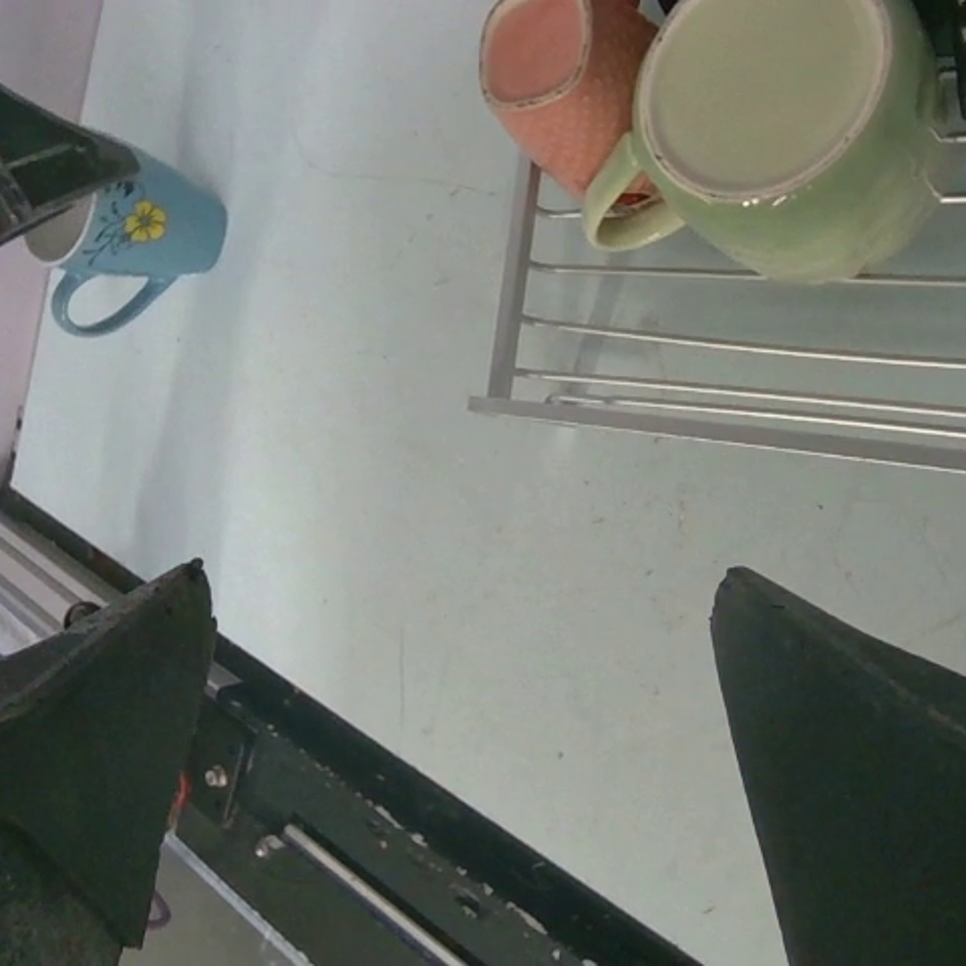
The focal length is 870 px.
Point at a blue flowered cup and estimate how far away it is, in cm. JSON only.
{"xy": [145, 232], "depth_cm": 50.1}
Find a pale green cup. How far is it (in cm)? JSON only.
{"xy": [785, 141], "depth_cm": 24.3}
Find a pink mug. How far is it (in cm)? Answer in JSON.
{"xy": [560, 45], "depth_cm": 28.2}
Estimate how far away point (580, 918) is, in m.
0.433
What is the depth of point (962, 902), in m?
0.074
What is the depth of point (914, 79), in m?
0.237
